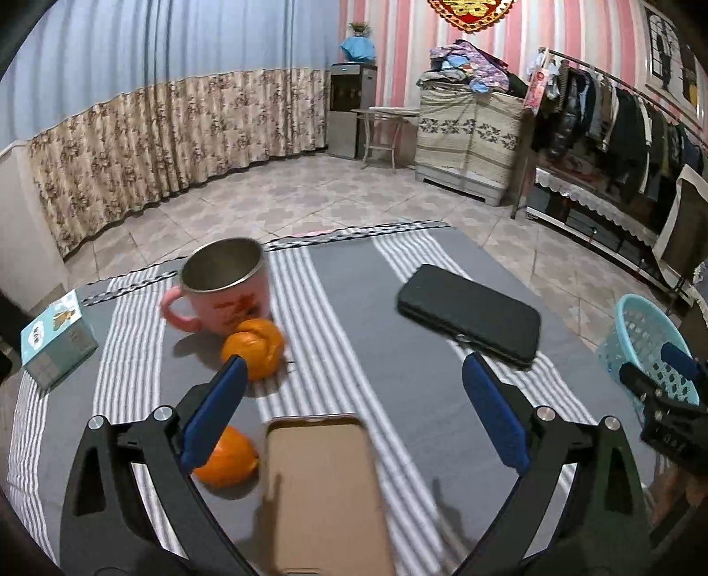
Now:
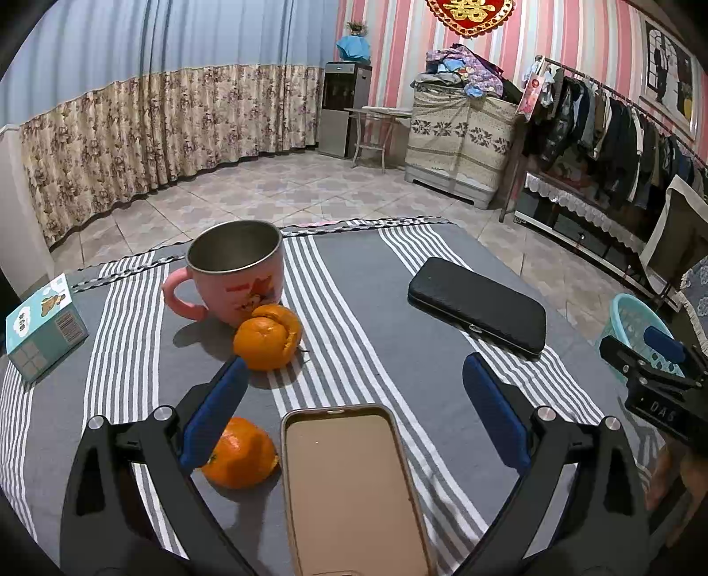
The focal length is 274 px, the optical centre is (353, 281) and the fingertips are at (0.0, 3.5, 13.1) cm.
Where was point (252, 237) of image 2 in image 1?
[236, 257]
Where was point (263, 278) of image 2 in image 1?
[248, 295]
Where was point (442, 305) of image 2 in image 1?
[430, 314]
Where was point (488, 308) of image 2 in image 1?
[478, 316]
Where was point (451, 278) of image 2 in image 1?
[441, 286]
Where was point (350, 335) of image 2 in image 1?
[336, 345]
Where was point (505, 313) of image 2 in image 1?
[495, 321]
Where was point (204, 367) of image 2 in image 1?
[200, 376]
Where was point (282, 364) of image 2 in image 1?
[268, 374]
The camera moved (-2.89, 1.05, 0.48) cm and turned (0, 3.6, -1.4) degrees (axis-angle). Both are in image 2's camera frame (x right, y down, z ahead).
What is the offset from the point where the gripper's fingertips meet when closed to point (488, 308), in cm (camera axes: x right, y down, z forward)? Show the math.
Match in image 1: (478, 316)
Lens distortion: too large to triangulate
Depth ≈ 25.0 cm
Right of the camera ≈ 13.5 cm
Down from the camera ≈ 2.6 cm
From the fingertips = (right, down, depth) − fingertips = (13.5, 2.6, 25.0) − (0.0, 3.5, 13.1) = (13.5, -0.9, 11.9) cm
Between the fingers? no
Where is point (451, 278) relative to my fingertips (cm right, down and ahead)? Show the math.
Match in image 1: (441, 286)
Lens distortion: small
Without the rotation = (441, 286) rotated by (0, -3.6, 1.4) degrees = (422, 288)
Shift in x = 422 − 451 = -29 px
Pixels from centre = 422 − 353 = 69 px
Depth = (focal length × move right − pixels from centre × move ahead) / shift = (274 × (-2.89) − 69 × 0.48) / (-29) = (-791.86 − 33.12) / (-29) = -824.98 / (-29) = 28.4 cm
Right of the camera ≈ 10.6 cm
Down from the camera ≈ -0.4 cm
From the fingertips = (right, down, depth) − fingertips = (10.6, -0.4, 28.4) − (0.0, 3.5, 13.1) = (10.6, -3.9, 15.3) cm
Between the fingers? no
